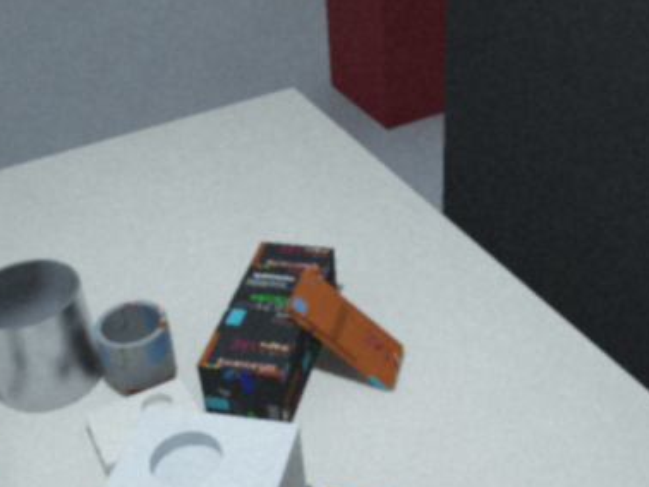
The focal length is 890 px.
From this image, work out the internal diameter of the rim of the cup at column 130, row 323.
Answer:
approximately 41 mm
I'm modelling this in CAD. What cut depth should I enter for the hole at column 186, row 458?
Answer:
approximately 12 mm
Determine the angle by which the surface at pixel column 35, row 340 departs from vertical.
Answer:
approximately 0°
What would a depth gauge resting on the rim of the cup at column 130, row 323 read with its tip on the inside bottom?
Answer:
approximately 46 mm
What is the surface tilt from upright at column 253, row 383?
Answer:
approximately 0°
